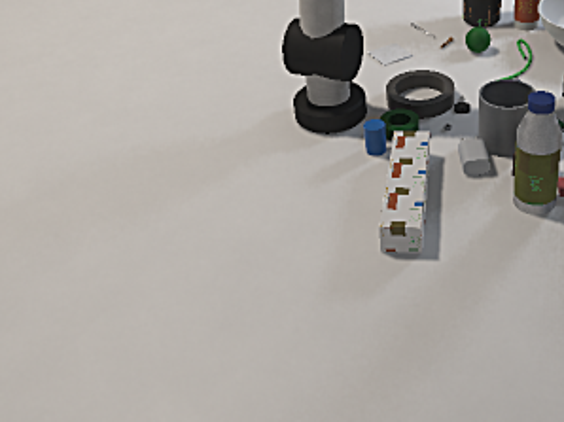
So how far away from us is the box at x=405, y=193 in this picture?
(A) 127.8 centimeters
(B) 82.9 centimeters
(B)

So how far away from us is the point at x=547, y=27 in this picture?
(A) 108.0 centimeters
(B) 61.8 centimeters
(A)

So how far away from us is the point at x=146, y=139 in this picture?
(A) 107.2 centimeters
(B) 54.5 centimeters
(A)

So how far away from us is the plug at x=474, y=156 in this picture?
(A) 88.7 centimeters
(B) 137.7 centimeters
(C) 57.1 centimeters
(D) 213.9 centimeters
(A)

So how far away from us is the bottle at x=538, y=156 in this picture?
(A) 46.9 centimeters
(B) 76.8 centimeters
(B)

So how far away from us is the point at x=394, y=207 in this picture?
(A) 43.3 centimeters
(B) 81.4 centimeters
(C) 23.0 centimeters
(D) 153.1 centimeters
(B)

